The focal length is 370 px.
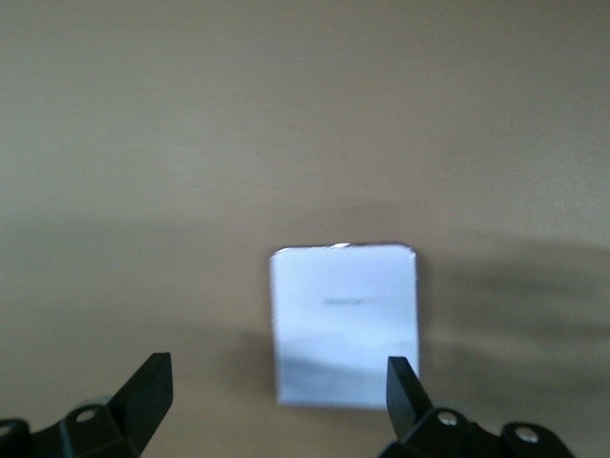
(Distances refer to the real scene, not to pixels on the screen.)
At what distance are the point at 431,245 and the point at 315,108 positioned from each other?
0.100 m

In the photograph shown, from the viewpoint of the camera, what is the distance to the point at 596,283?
0.624ft

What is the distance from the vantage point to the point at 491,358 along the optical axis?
0.652 ft

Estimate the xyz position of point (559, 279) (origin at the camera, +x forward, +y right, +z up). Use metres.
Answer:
(0.193, 0.133, -0.026)

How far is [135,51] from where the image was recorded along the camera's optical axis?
0.222 metres

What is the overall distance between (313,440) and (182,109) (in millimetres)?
210

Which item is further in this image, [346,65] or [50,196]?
[50,196]

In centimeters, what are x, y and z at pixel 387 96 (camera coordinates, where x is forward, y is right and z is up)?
(20.2, 4.4, 7.3)

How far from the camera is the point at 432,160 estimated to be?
20.0 cm

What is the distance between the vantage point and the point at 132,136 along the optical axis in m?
0.224

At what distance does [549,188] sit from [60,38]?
0.300 metres

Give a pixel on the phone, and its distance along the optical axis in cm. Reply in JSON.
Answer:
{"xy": [343, 325], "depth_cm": 20.6}

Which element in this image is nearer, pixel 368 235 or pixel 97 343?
pixel 368 235

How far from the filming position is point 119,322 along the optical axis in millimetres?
229

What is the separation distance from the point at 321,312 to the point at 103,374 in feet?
0.480

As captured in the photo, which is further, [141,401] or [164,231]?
[164,231]

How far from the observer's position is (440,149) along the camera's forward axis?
0.653 feet

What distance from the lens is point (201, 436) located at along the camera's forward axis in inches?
8.80
